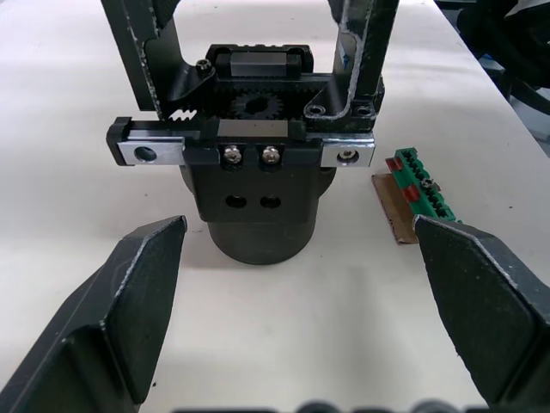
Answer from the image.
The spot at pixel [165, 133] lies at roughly 9.3 cm from the camera.
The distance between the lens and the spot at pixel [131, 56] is 7.7 cm.
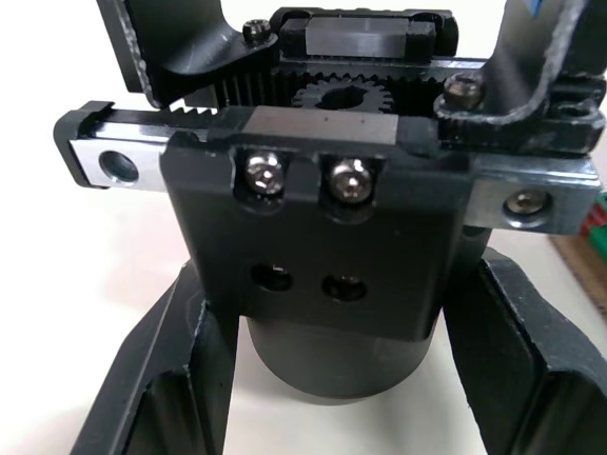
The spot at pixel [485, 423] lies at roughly 7.0 cm from the camera.
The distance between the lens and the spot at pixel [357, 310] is 6.4 cm.
